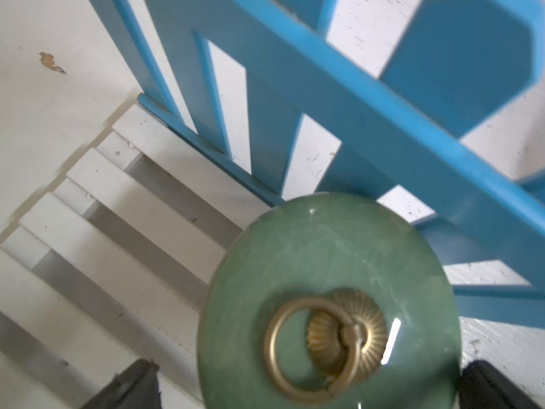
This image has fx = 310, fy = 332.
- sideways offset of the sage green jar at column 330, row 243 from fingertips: 0.5 centimeters right
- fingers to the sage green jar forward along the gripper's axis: 1.4 centimeters
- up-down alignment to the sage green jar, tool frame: 3.5 centimeters up
